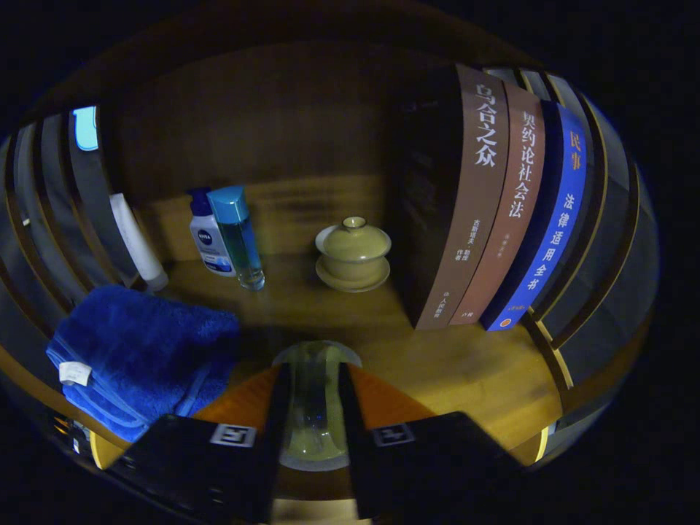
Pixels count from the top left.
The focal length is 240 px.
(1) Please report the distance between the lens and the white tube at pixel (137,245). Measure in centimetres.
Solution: 21.1cm
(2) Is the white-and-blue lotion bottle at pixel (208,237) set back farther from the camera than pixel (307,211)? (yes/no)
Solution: no
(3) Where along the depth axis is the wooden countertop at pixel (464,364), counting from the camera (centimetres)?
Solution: 18.9cm
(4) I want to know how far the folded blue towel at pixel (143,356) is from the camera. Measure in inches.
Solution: 4.5in
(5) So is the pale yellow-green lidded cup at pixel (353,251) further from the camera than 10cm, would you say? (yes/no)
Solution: yes
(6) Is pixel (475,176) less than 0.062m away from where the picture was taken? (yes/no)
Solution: no
